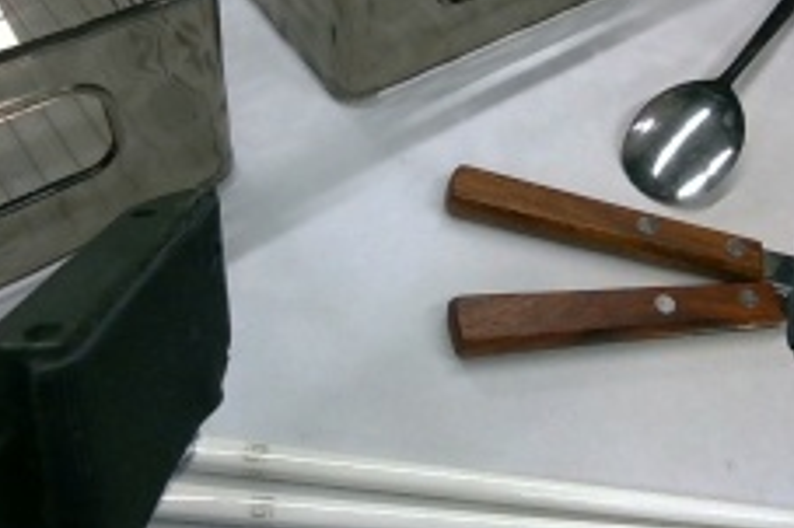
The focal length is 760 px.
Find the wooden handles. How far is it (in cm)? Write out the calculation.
Pixel: (603, 225)
Endpoints: (448, 187), (764, 266)
Size in the image = sqrt((764 - 448)^2 + (266 - 187)^2) = 326 px
True size ≈ 9.8 cm
Depth = focal length * true size / size in the image = 760 * 9.8 / 326 = 22.8 cm
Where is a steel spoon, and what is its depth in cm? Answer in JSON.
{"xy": [683, 134], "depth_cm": 26.0}
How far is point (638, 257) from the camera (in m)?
0.233
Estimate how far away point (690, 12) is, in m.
0.319
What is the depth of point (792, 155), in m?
0.275
